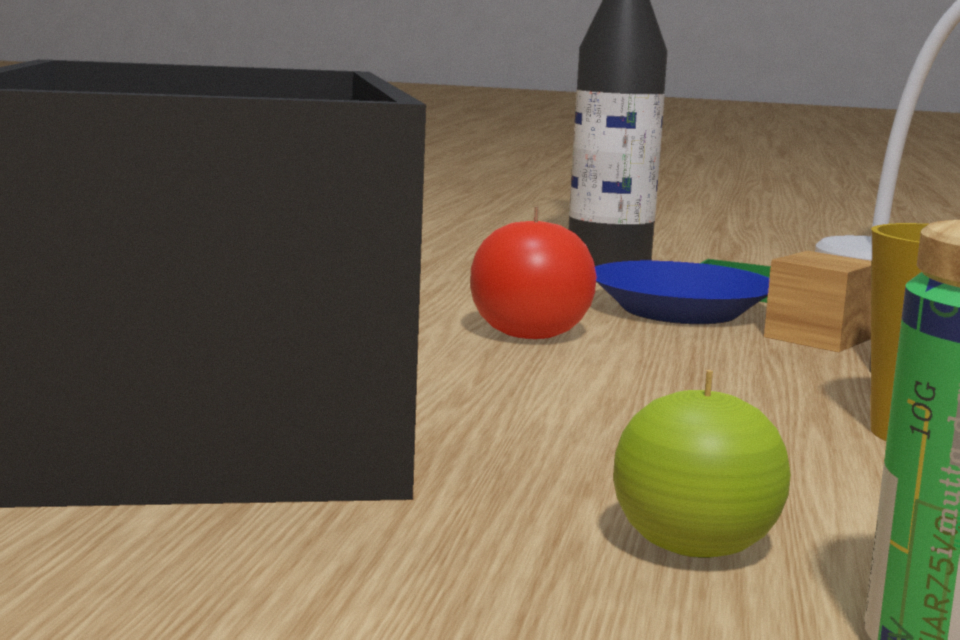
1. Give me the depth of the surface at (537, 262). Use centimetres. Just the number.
79.8
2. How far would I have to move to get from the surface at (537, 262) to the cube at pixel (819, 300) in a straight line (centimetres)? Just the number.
19.7
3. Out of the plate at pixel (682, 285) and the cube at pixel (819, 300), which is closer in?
cube
